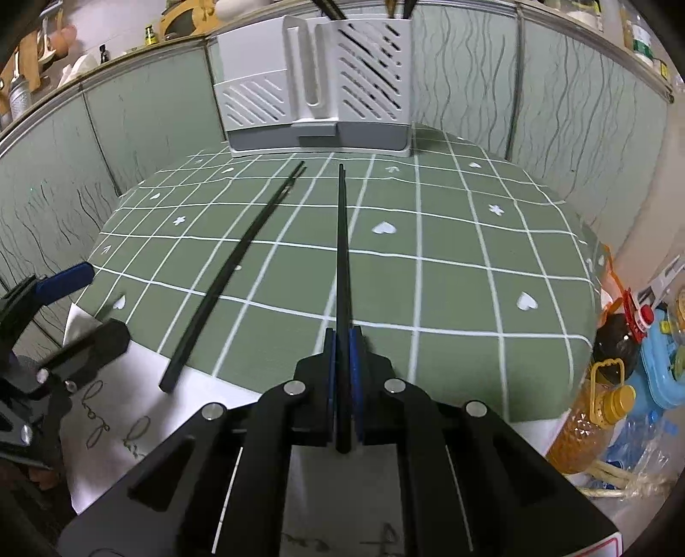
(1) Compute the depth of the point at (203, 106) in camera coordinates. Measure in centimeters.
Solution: 66.9
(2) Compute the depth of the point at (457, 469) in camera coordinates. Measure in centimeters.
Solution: 5.6
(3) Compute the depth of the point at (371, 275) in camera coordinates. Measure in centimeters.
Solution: 15.6
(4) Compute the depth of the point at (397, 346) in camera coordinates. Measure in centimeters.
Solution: 12.5
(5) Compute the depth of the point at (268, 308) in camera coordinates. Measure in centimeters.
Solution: 14.5
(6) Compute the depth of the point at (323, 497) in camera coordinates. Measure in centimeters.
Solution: 7.8
